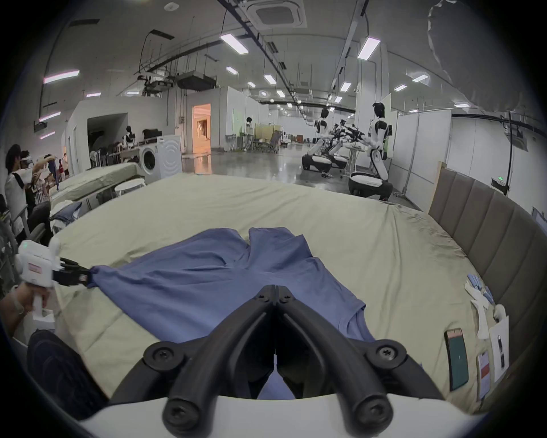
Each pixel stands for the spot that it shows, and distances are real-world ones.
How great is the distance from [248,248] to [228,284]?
12.5cm

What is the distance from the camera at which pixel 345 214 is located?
673mm

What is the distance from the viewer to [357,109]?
4481 mm

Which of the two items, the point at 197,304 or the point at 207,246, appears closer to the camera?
the point at 197,304

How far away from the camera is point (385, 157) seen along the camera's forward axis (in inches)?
80.58

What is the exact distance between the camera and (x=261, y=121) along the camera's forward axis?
701.0 cm

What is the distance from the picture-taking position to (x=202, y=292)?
0.29 m

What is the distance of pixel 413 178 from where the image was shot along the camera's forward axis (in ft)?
7.50

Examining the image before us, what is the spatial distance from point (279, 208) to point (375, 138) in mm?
2200

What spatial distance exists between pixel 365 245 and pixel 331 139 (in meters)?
3.73

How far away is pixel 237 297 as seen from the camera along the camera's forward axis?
289 mm

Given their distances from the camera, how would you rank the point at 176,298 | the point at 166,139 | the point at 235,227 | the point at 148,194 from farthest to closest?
the point at 166,139, the point at 148,194, the point at 235,227, the point at 176,298

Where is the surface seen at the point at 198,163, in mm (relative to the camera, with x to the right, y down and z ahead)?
(-2212, -1649, 4325)

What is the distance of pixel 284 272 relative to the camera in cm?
35.6

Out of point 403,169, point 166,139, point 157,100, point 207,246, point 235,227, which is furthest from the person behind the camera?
point 157,100

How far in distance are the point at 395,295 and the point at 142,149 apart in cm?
340.9

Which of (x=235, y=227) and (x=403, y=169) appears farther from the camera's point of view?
(x=403, y=169)

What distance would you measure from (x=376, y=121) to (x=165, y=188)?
8.659ft

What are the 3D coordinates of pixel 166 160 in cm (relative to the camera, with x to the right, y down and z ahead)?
(-182.2, -99.7, 227.3)

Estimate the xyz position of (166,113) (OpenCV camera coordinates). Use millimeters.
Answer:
(-5012, -4952, 5425)

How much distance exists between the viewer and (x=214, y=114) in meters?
6.11

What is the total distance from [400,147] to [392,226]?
3.60 metres
